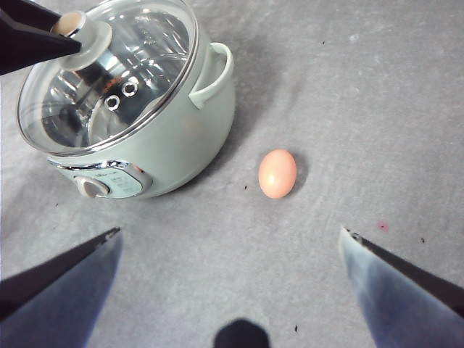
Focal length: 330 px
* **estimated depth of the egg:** 354 millimetres
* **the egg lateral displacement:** 44 millimetres to the right
